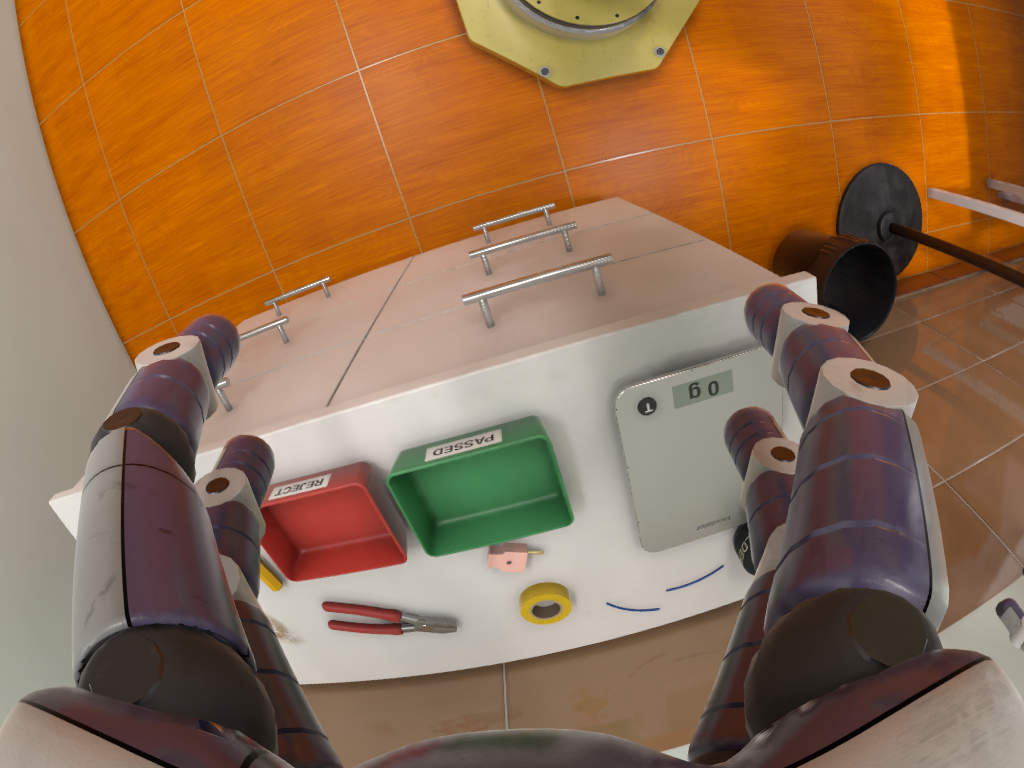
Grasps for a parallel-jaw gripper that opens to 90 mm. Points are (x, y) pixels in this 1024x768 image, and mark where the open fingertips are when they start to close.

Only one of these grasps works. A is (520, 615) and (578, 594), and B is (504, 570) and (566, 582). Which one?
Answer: A

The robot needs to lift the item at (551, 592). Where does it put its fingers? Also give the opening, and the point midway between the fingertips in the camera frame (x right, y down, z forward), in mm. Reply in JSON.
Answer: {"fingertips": [[510, 603], [578, 594]], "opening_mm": 83, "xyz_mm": [40, 262, 571]}

